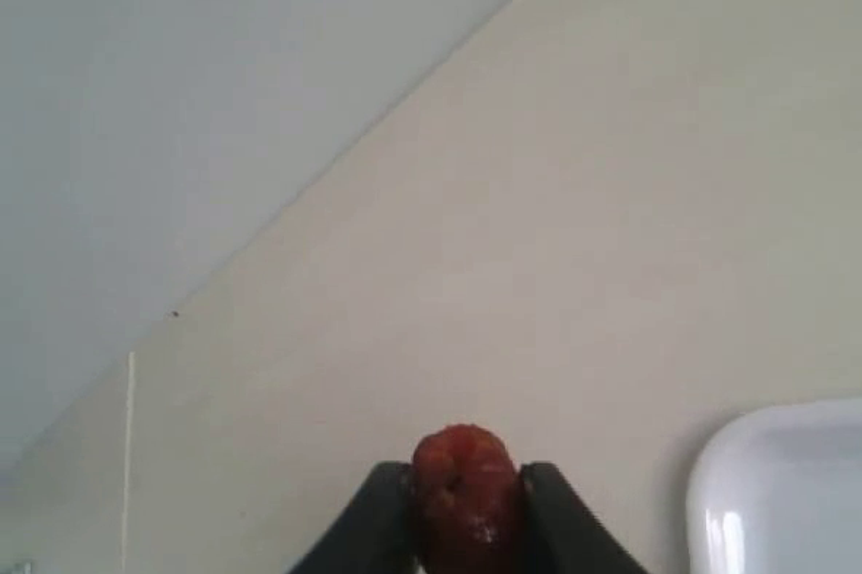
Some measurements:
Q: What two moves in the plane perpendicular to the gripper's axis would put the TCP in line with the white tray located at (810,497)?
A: Right 95 mm, down 43 mm.
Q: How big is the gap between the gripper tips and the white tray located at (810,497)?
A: 123 mm.
